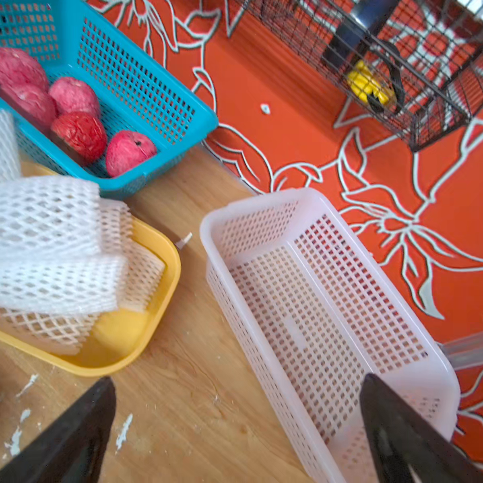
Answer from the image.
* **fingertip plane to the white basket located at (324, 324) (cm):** 29
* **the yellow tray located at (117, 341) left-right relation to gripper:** left
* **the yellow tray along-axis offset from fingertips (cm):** 17
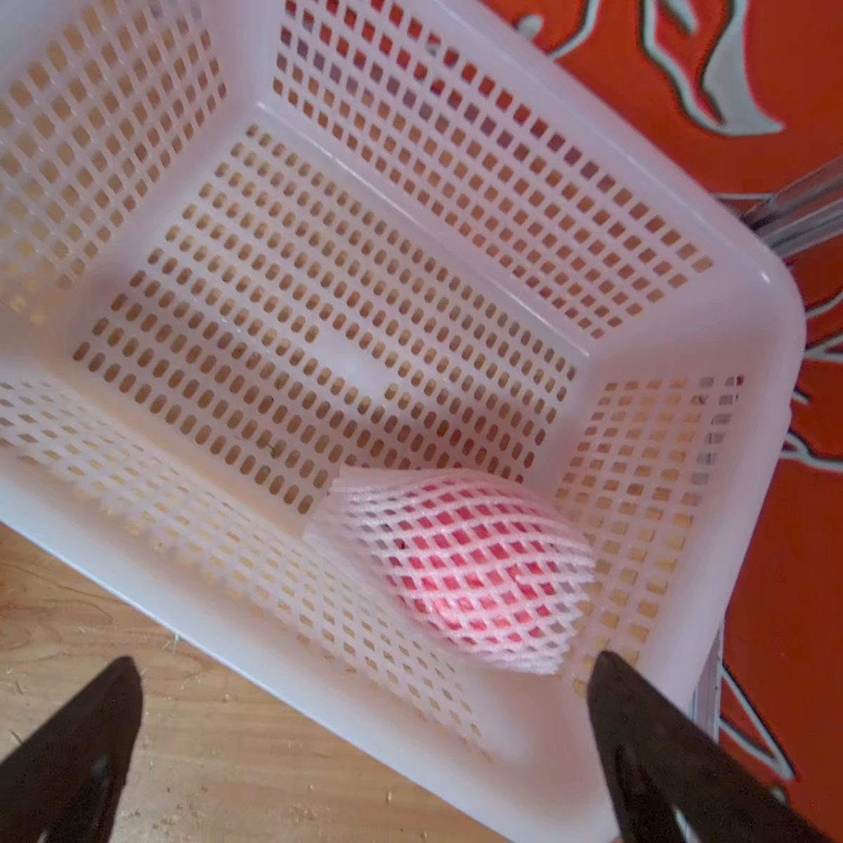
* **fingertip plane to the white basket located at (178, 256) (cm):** 21
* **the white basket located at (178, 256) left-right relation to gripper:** left
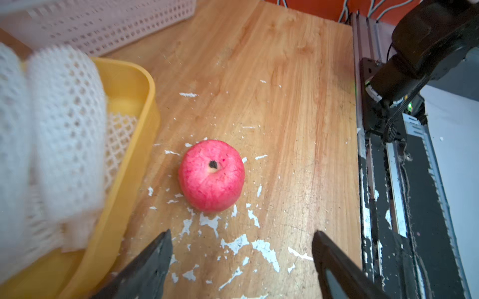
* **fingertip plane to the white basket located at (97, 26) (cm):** 25
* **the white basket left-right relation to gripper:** left
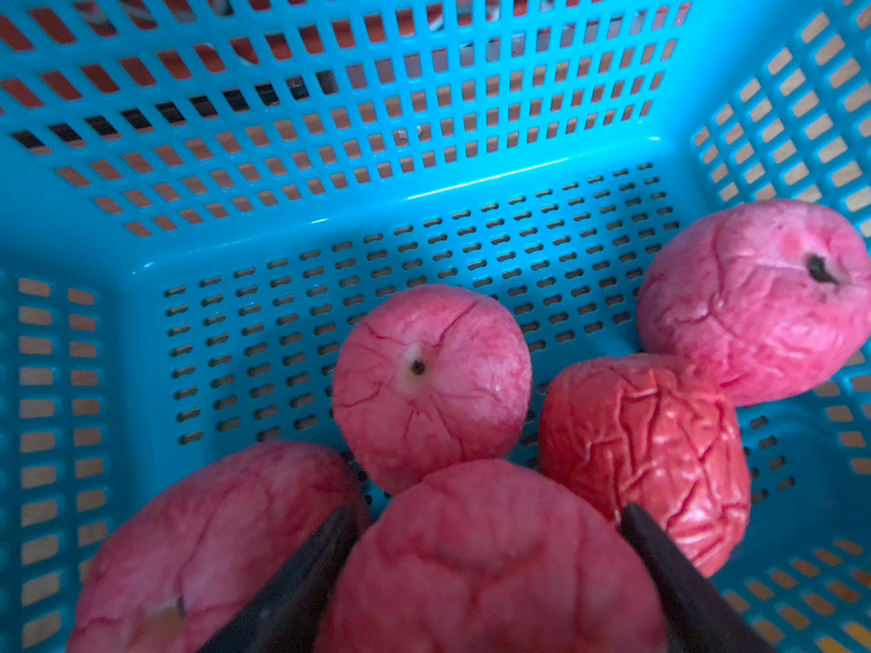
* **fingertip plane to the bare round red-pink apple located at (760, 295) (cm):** 5
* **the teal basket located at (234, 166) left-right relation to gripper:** left
